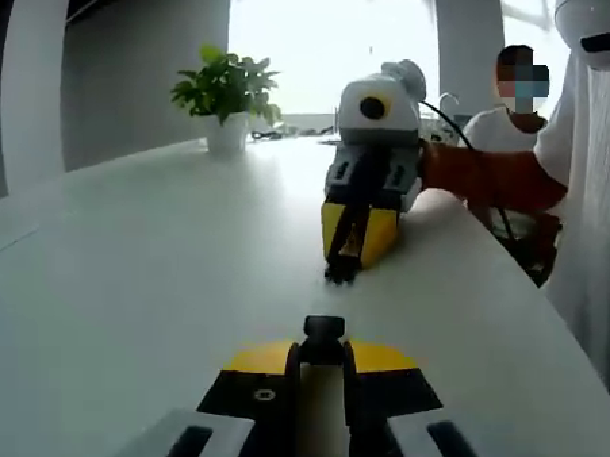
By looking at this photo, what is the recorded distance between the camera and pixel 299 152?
83.8 cm

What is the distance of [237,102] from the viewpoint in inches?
31.64

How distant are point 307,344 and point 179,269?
0.13 meters

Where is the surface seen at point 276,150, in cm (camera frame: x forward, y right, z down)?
(86.9, -8.9, -24.1)

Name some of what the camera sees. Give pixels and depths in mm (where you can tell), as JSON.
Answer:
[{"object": "buckle", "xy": [323, 330], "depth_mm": 135}, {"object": "white table", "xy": [69, 317]}]

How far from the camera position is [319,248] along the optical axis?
0.25 meters

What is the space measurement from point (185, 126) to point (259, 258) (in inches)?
96.57

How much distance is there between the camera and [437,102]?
196.0 centimetres

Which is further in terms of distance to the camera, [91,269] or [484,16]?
[484,16]

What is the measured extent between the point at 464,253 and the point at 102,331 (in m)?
0.28

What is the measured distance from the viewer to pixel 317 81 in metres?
2.10

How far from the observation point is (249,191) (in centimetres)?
42.5

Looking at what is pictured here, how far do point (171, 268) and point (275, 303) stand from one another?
0.10 metres

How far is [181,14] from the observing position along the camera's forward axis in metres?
1.88

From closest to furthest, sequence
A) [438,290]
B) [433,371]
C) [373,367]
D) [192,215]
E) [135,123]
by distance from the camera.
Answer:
1. [373,367]
2. [433,371]
3. [438,290]
4. [192,215]
5. [135,123]

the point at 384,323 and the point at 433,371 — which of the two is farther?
the point at 384,323

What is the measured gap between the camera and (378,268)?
0.21 m

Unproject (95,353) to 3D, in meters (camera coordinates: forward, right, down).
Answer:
(0.120, -0.119, 0.073)
